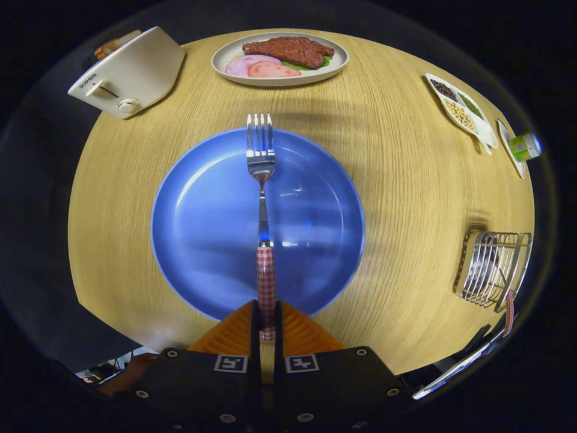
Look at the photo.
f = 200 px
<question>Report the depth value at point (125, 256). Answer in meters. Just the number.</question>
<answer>0.202</answer>
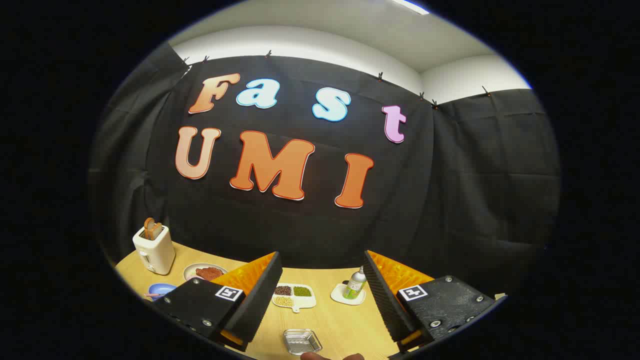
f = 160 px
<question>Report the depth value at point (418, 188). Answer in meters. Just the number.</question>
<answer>0.852</answer>
